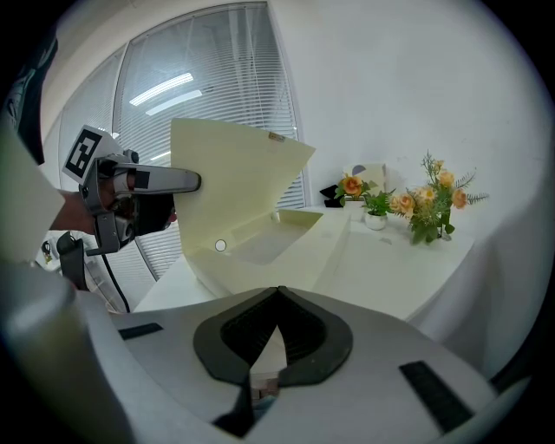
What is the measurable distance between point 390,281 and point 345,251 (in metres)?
0.107

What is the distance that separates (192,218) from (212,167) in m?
0.080

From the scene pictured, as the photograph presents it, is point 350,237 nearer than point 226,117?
Yes

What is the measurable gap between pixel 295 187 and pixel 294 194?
0.036 m

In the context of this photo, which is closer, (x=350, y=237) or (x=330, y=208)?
(x=350, y=237)

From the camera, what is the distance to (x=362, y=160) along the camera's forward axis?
540mm

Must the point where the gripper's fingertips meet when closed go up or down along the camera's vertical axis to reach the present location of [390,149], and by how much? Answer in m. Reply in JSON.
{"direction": "up", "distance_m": 0.333}

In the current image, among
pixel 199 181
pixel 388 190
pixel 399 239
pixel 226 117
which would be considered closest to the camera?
pixel 199 181

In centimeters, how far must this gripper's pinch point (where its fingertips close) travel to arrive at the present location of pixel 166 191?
14.2

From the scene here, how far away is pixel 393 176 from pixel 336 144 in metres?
0.322

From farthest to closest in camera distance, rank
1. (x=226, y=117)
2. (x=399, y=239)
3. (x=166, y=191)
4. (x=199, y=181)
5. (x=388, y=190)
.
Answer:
(x=226, y=117) → (x=388, y=190) → (x=399, y=239) → (x=199, y=181) → (x=166, y=191)

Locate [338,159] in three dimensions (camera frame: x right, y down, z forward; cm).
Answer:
(31.3, -31.9, 60.8)

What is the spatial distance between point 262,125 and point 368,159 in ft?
1.757

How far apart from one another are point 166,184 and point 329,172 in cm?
67.0

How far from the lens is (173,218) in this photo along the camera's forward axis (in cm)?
16.5

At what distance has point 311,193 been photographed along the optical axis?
0.645 metres

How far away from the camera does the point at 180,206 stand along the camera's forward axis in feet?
0.492

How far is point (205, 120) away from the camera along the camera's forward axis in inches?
4.64

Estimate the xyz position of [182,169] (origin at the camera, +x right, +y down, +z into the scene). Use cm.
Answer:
(-10.9, -5.9, 12.4)

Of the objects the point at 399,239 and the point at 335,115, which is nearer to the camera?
the point at 399,239

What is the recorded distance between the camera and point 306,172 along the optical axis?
0.614 metres

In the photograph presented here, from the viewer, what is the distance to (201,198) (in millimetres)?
168

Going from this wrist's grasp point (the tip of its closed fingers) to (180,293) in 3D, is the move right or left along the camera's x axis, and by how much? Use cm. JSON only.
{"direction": "left", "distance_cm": 17.3}

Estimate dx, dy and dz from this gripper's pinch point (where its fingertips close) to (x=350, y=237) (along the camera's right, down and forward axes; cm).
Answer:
(18.7, -1.4, 19.3)

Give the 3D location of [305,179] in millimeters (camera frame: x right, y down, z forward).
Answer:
(136, -208, 628)

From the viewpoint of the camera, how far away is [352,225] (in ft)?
1.177

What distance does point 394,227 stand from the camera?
0.292 meters
